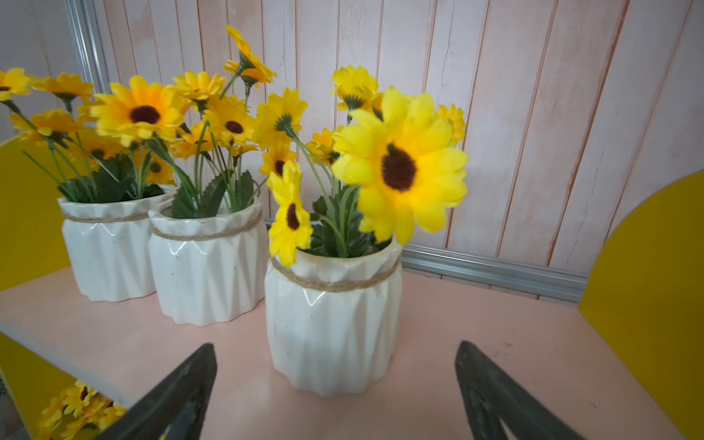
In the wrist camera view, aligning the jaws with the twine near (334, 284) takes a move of 3 mm left and 3 mm up.
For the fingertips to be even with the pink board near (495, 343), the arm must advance 73 mm.
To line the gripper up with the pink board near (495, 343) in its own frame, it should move 125 mm right and 85 mm down.
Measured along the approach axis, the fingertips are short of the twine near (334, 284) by 35 mm.
